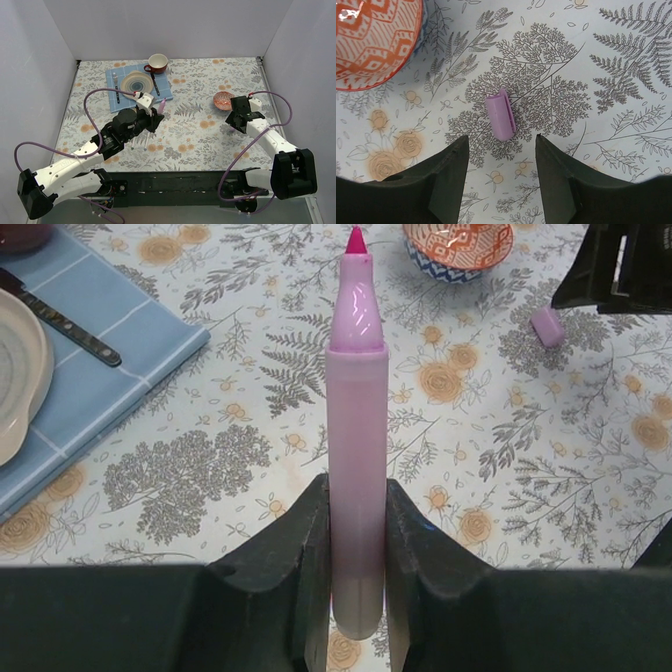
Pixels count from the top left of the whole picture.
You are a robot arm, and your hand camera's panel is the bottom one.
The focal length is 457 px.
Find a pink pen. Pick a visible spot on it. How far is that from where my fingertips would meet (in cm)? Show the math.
Where the fingertips would meet: at (358, 487), depth ≈ 14.9 cm
Pink pen: at (356, 380), depth ≈ 10.1 cm
Forward = object depth - fingertip depth = 10.1 - 14.9 = -4.8 cm
Right of the fingertips ≈ 0.0 cm
Down from the fingertips ≈ -2.9 cm
Distance = √(forward² + right² + down²) = √((-4.8)² + 0.0² + (-2.9)²) = 5.6 cm
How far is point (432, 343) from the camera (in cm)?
46.0
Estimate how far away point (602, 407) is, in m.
0.46
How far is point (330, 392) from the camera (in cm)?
10.5
